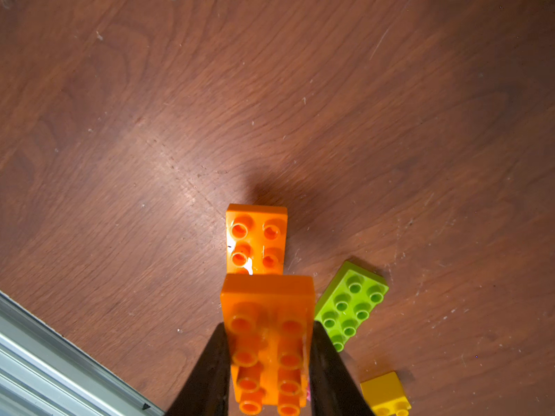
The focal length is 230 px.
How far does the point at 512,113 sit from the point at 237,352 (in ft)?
0.58

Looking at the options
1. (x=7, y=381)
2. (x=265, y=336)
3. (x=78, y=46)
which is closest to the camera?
(x=265, y=336)

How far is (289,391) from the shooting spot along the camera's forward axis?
91 millimetres

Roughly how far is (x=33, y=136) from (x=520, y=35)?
26.7cm

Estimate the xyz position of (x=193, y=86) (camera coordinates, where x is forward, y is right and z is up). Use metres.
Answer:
(0.125, -0.046, 0.061)

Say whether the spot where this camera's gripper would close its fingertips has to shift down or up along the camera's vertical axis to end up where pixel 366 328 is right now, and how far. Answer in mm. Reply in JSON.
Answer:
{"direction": "down", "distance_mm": 39}

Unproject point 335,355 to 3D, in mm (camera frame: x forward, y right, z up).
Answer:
(76, 19, -44)

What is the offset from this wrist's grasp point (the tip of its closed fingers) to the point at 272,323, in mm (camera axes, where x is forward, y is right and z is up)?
(-15, 0, 12)

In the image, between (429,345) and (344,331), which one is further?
(429,345)

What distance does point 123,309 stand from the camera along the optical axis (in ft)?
0.60

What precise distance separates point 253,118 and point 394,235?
11.3 cm

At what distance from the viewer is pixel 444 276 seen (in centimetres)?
16.6

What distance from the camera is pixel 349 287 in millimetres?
153

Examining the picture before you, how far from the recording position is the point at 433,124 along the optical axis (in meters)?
0.13

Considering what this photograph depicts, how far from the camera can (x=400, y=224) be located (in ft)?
0.50

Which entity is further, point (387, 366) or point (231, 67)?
point (387, 366)

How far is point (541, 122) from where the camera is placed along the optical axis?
0.13 meters

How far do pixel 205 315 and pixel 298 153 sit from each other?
0.14 metres

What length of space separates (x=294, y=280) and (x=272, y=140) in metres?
0.08

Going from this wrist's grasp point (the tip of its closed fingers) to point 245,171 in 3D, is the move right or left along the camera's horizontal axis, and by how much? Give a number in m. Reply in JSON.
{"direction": "left", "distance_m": 0.019}

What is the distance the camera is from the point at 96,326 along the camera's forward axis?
0.19m

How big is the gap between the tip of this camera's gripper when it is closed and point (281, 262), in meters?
0.04

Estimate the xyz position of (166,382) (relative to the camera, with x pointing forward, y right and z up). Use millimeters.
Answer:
(215, -102, -149)

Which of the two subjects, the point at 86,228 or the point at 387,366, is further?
the point at 387,366

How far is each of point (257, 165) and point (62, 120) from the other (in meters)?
0.12

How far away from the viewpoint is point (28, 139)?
5.34 inches

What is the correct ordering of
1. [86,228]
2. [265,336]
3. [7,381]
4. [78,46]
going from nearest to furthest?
[265,336] < [78,46] < [86,228] < [7,381]
